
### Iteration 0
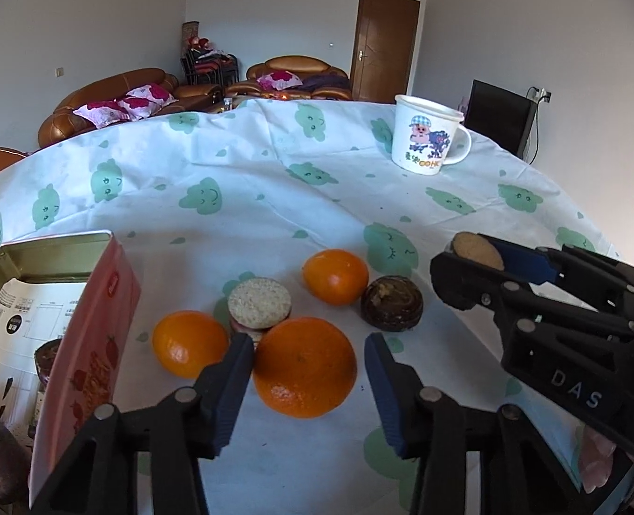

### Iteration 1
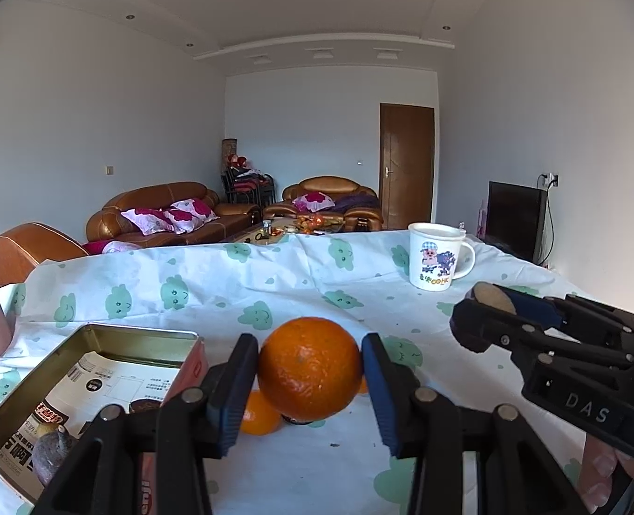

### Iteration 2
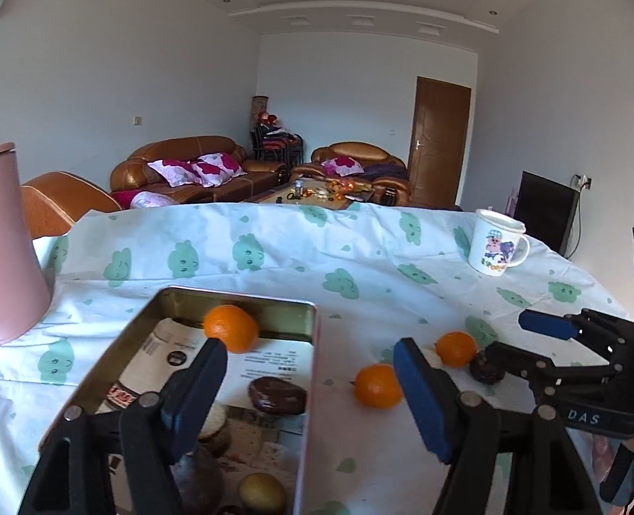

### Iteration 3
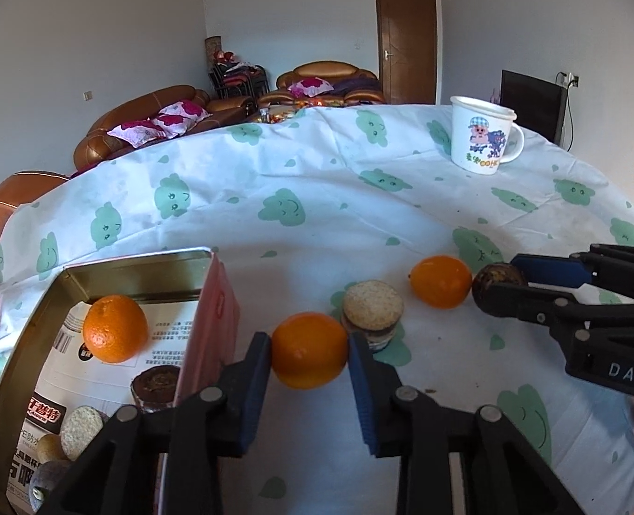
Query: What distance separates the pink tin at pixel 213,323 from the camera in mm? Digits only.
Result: 131
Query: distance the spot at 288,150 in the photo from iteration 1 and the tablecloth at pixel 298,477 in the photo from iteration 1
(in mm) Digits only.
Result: 4613
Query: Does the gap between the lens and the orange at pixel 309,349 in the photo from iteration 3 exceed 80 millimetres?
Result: Yes
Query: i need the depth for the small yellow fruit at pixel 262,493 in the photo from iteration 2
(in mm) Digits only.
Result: 108
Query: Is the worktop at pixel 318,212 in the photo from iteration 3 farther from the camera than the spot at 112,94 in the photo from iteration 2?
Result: No
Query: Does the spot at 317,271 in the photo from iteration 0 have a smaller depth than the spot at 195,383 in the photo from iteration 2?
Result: No
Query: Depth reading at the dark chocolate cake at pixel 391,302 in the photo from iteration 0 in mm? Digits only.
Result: 159
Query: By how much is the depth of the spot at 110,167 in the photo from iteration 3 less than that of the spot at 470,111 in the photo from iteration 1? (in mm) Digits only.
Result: 2343
